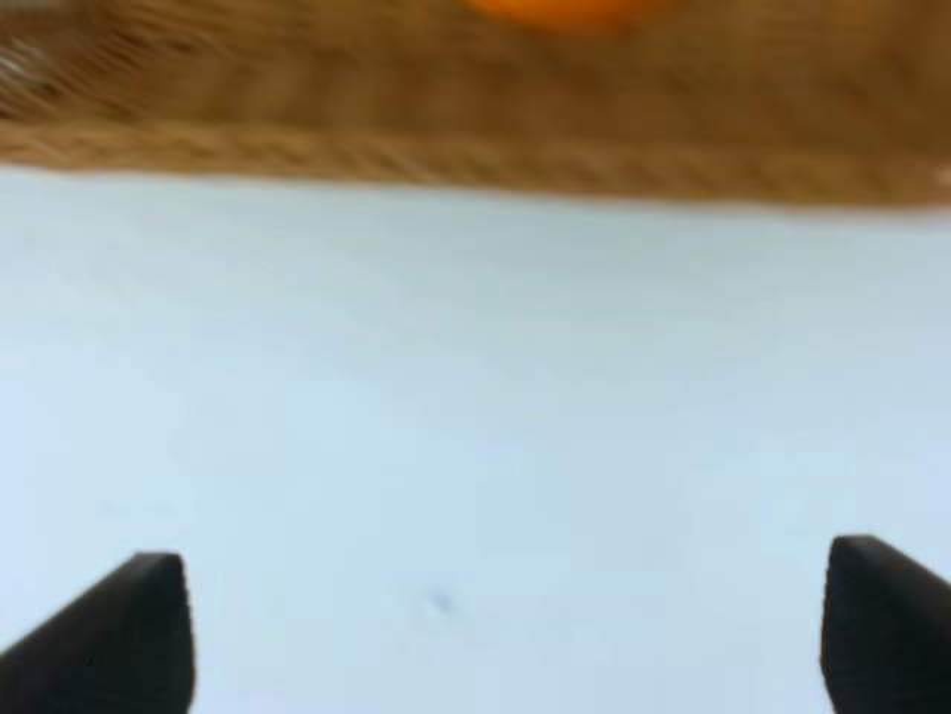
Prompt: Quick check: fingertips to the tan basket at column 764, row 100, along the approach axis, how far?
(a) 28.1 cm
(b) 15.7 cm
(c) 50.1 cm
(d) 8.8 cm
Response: b

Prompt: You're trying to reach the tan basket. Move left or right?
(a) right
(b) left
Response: a

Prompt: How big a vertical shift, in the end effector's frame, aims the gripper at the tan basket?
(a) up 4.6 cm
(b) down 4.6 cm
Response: a

